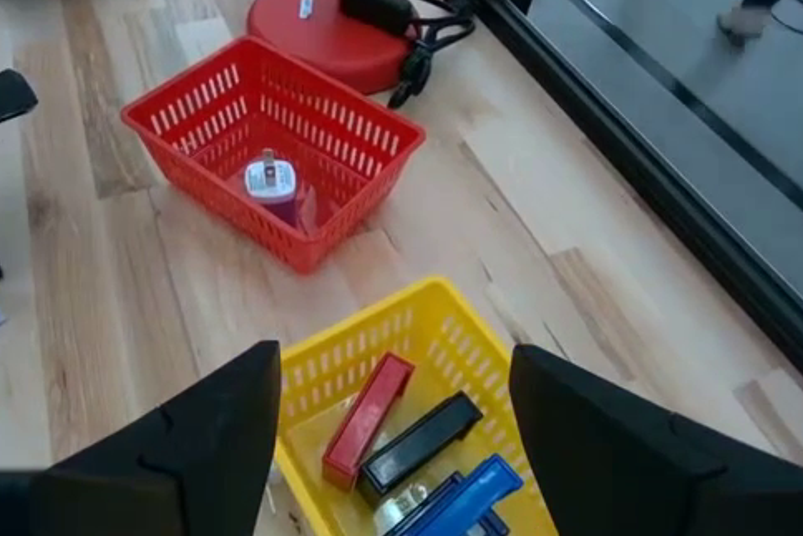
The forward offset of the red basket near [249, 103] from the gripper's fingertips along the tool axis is 320 mm.
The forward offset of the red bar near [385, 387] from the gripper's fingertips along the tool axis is 126 mm.
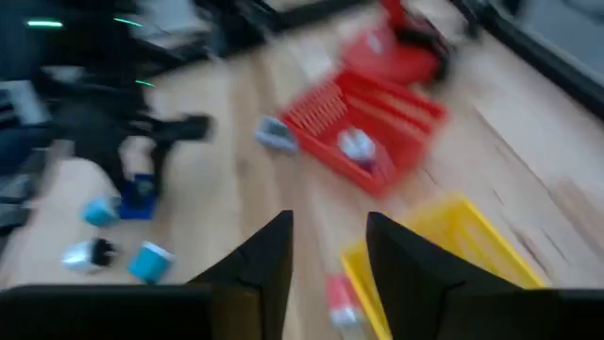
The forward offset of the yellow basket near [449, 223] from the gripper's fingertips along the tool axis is 133 mm.
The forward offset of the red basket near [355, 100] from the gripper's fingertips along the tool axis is 313 mm.
